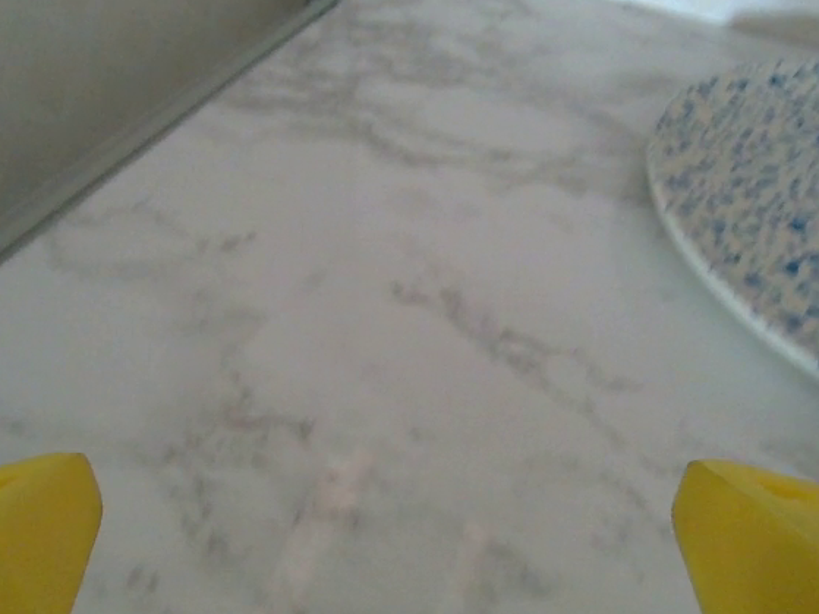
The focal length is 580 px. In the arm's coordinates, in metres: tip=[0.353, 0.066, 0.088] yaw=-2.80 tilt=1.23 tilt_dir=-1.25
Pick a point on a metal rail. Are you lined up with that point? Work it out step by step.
Metal rail: pixel (139, 139)
Where the gripper would land if lowered straight down: (367, 604)
Offset right in the picture ~ -0.124 m
Offset up in the picture ~ 0.214 m
Picture right, in the arm's axes = (cos(yaw), sin(yaw)) = (cos(-2.80), sin(-2.80)) = (-0.942, -0.335)
Picture up, in the arm's axes = (-sin(yaw), cos(yaw)) = (0.335, -0.942)
Move = offset right * picture right + offset up * picture up = -0.124 * (-0.942, -0.335) + 0.214 * (0.335, -0.942) = (0.188, -0.160) m
Target = tip + move = (0.353, 0.066) + (0.188, -0.160) = (0.541, -0.094) m
Length of the move = sqrt(0.188**2 + (-0.160)**2) = 0.247 m
Lined up (within 0.02 m)? 0.247 >= 0.02, so no
